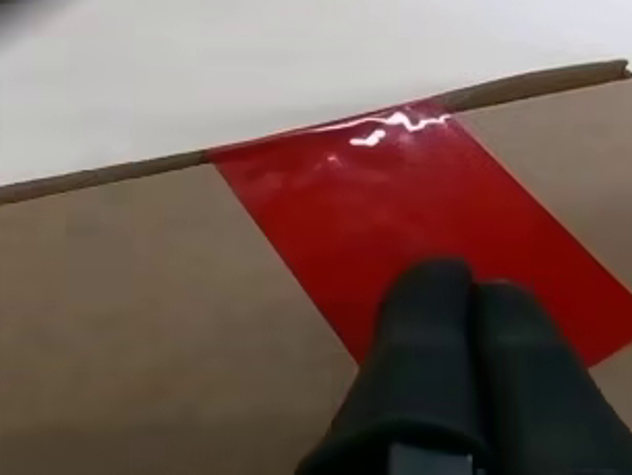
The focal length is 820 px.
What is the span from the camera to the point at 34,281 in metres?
0.116

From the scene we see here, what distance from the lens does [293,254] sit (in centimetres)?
12.4

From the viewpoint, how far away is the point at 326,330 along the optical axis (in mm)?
114

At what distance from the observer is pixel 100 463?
0.097 meters

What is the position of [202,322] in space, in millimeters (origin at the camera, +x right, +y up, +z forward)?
(-15, -12, 113)

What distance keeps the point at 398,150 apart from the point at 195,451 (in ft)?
0.223

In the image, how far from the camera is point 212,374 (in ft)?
0.352

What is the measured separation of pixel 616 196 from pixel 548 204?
1.4 cm

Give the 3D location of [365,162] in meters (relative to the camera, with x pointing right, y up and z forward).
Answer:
(0.009, 0.013, 0.141)

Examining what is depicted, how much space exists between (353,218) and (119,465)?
5.4cm

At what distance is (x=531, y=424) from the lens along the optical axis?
66mm

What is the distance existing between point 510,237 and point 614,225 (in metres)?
0.020

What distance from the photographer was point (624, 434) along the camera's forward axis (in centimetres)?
6.7

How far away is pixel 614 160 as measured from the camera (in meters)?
0.151

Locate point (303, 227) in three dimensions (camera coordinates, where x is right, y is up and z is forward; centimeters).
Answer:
(-0.2, 0.2, 12.9)

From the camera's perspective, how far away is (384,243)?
5.05 inches

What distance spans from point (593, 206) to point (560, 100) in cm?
3.1
